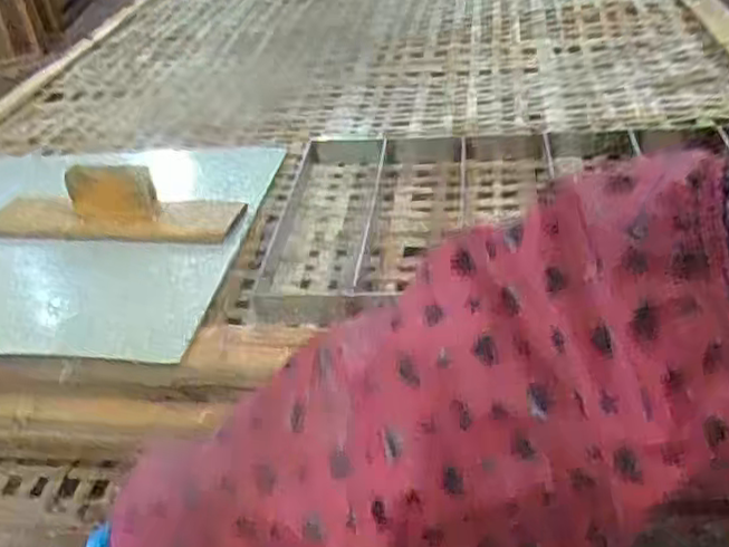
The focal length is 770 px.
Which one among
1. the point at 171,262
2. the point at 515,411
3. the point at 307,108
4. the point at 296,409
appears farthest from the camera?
the point at 307,108

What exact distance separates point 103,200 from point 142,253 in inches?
2.38

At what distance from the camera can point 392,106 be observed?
71.9 centimetres

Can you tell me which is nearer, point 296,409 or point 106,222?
point 296,409

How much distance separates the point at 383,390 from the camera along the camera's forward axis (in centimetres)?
27.3

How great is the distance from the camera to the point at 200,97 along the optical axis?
81.1 centimetres

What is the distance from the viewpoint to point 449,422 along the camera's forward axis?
10.39 inches

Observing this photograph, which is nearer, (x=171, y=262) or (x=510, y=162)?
(x=171, y=262)

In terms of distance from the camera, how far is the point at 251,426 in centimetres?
28.3

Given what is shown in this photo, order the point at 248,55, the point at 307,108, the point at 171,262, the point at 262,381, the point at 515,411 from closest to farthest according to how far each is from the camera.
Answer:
1. the point at 515,411
2. the point at 262,381
3. the point at 171,262
4. the point at 307,108
5. the point at 248,55

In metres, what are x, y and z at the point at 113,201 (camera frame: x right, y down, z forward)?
(-0.175, -0.050, 0.530)

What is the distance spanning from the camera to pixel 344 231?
1.730 ft

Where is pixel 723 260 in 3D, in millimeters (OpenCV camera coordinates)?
(101, -4, 225)

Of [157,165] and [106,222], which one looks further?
[157,165]

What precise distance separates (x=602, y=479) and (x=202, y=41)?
2.798 ft

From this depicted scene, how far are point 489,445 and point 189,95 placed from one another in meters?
0.66

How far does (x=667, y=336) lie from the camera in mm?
227

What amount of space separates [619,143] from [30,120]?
575mm

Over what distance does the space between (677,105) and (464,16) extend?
0.35 m

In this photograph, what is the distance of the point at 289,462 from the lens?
10.95 inches

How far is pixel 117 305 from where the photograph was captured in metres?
0.46

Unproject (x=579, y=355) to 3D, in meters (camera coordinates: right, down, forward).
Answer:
(0.067, 0.026, 0.246)

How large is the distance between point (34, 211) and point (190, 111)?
26.3 cm
